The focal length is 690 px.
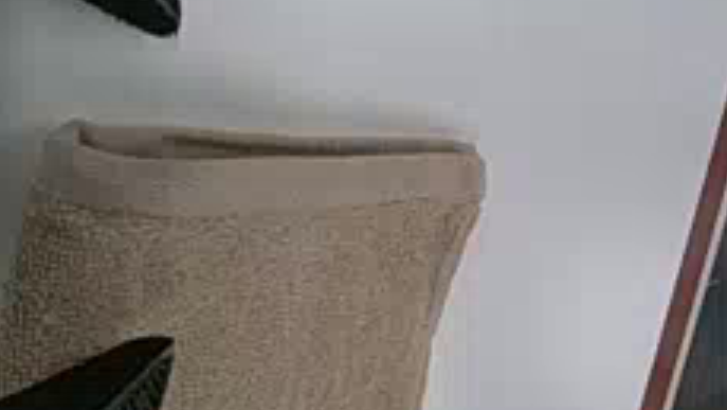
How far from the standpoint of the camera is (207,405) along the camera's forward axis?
0.242 m

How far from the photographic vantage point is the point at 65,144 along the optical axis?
18.8 centimetres

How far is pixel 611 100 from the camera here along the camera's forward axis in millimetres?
353

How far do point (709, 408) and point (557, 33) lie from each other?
3837 mm

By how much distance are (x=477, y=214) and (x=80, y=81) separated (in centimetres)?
16.6

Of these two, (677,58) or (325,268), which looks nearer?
(325,268)

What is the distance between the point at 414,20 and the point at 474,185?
0.074 meters

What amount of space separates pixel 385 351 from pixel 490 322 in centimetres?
8.3

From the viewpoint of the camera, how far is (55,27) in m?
0.191

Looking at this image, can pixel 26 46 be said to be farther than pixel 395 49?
No

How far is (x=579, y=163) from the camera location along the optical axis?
354 mm

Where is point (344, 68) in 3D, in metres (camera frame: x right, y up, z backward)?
(-0.006, 0.049, -0.247)

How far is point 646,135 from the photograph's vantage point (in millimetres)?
387

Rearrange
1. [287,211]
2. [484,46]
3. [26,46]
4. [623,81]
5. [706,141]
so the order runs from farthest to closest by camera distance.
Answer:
[706,141] → [623,81] → [484,46] → [287,211] → [26,46]

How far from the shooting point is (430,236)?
0.927 ft

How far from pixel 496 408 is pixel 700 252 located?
9.054ft

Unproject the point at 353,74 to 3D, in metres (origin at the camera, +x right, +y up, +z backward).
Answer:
(-0.003, 0.047, -0.250)

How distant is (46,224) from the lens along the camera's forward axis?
197 mm

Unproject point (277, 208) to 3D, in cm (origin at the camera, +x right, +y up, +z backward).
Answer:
(-2.7, -0.1, -23.0)

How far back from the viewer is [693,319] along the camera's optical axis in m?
2.952

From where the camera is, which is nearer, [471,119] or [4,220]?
[4,220]

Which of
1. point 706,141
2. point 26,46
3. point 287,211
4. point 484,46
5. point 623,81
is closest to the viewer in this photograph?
point 26,46

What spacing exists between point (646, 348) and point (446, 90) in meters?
0.287
